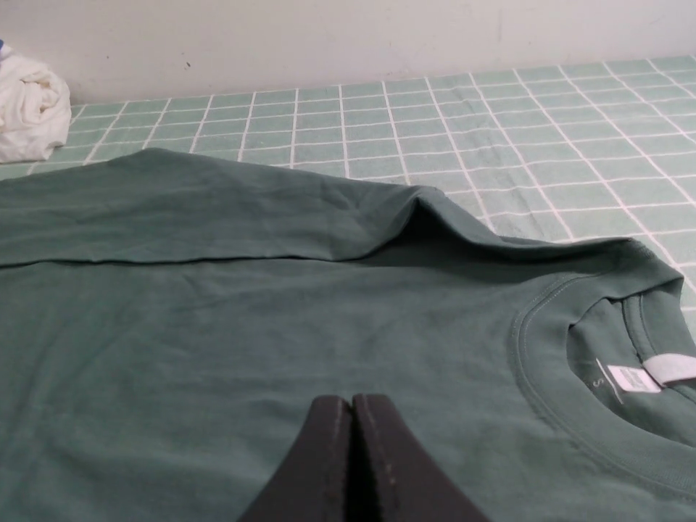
**what is distance of the spot at pixel (619, 127) to the camera**
That's 58.3 cm.

**what is distance of the spot at pixel (66, 430) to the camera**
That's 31.8 cm.

**what is distance of the spot at pixel (379, 162) to the camera**
That's 56.0 cm.

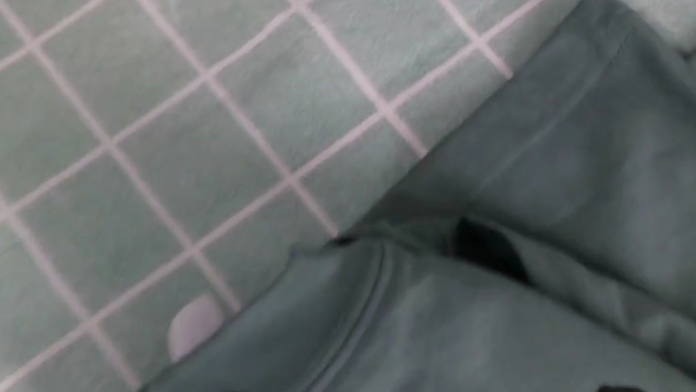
**what is distance of the spot at pixel (482, 319) to the camera**
That's 21.8 cm.

**what is distance of the spot at pixel (84, 40) to the camera**
That's 30.1 cm.

**what is distance of the spot at pixel (358, 345) to the camera**
That's 20.2 cm.

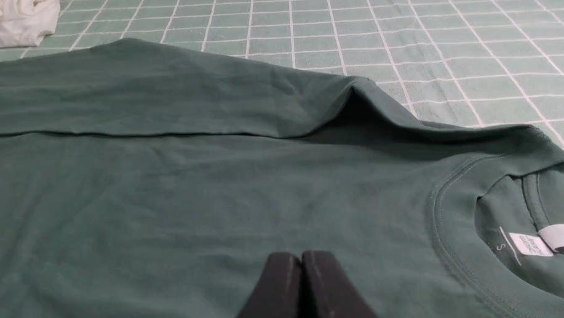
**what is distance of the spot at pixel (400, 277) to the camera**
That's 30.8 cm.

**what is distance of the spot at pixel (407, 264) to the camera**
That's 31.6 cm.

**what is distance of the spot at pixel (348, 251) to the camera**
That's 32.7 cm.

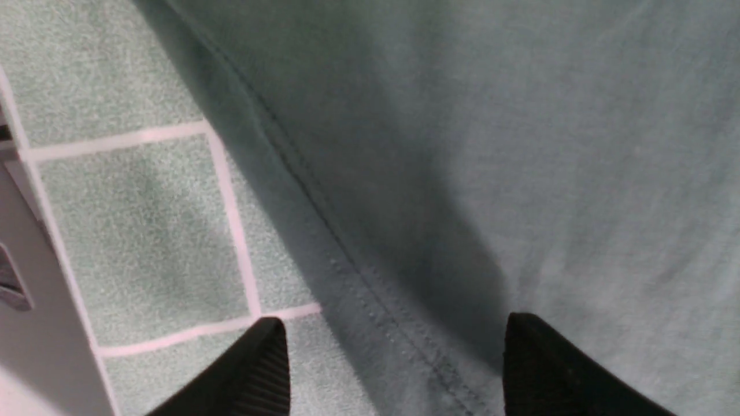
**what is distance of the spot at pixel (531, 291) to the camera**
That's 13.3 cm.

**what is distance of the spot at pixel (414, 40) to the camera**
That's 11.1 cm.

**what is distance of the spot at pixel (184, 162) to the camera**
That's 11.5 cm.

